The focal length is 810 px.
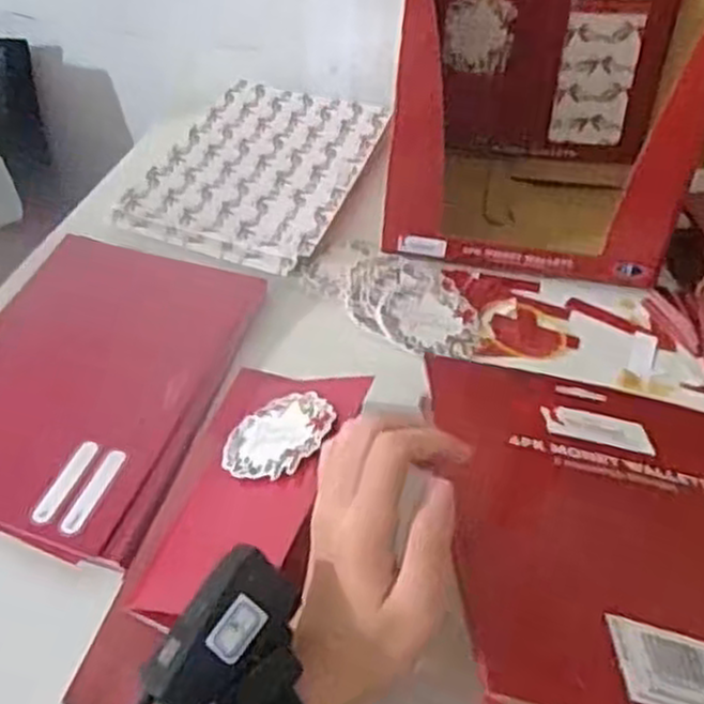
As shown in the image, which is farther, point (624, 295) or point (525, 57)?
point (525, 57)

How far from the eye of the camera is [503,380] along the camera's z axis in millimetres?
531

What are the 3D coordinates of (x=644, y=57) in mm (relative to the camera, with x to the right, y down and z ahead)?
(238, -249, 723)

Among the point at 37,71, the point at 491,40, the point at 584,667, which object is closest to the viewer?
the point at 584,667

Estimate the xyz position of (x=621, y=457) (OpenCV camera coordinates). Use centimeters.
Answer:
(14.6, 5.7, 50.9)

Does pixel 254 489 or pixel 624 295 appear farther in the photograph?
pixel 624 295

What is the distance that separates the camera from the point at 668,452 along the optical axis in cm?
52.6

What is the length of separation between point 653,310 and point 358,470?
369 millimetres

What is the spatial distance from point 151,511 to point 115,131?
647 mm

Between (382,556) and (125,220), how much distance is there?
0.421 metres

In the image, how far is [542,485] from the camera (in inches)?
18.37

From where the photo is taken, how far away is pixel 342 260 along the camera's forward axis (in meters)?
0.657

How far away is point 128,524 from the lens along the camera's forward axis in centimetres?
46.2

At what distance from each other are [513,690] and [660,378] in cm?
29.6

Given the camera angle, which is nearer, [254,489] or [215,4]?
[254,489]

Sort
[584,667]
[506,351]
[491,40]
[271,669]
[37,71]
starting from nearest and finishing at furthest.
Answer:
[271,669] < [584,667] < [506,351] < [491,40] < [37,71]

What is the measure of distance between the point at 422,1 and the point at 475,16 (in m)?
0.185

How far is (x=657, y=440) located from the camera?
531mm

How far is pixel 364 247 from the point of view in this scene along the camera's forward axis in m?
0.679

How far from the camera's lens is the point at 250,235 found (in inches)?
25.70

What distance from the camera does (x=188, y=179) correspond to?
0.714m

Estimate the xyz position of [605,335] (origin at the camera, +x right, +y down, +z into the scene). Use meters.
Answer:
(0.174, -0.015, 0.632)

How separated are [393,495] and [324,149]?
478mm
